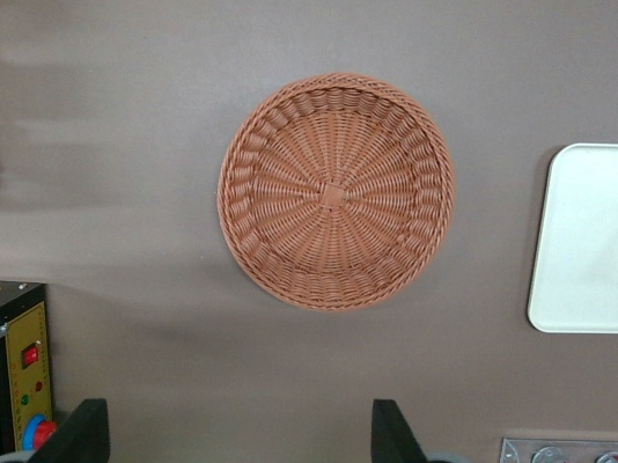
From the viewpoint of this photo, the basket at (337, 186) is 0.599 m away.
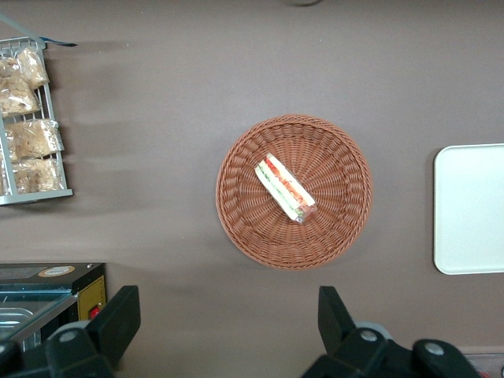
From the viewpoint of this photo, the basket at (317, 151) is 0.607 m away.
